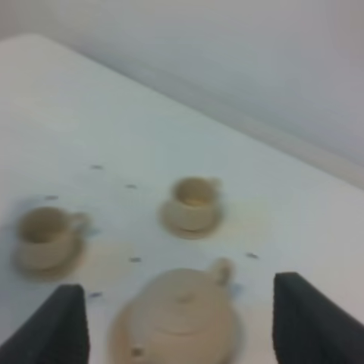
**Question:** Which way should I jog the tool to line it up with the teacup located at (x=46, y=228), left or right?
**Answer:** Left

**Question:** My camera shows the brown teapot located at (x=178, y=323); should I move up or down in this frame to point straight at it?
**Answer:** Down

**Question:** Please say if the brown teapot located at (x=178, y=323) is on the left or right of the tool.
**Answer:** Right

